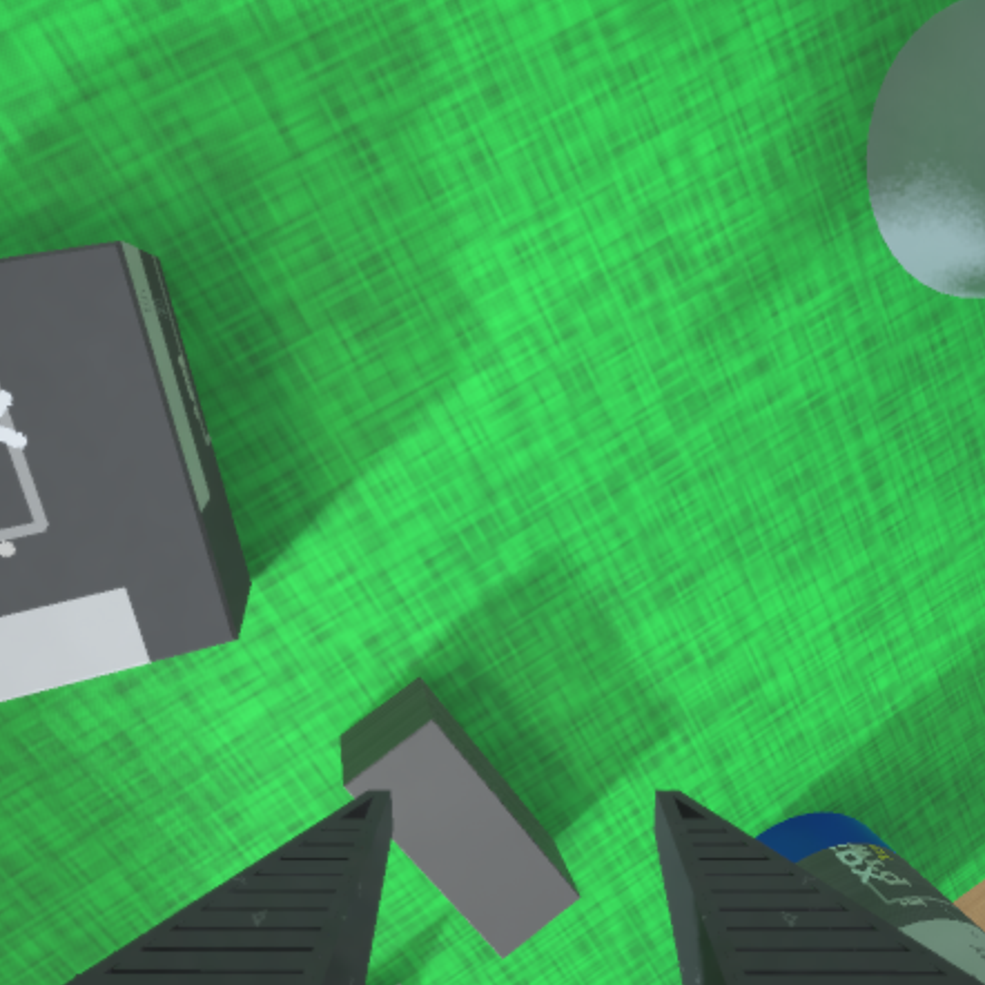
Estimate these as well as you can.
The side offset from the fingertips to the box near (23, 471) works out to 83mm left.
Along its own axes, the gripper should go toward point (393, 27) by 27mm left and 140mm up.
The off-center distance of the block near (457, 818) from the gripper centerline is 15mm left.
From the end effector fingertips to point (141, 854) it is 107mm.
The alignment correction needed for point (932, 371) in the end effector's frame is 113mm right and 65mm up.
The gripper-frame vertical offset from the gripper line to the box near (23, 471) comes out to 59mm up.
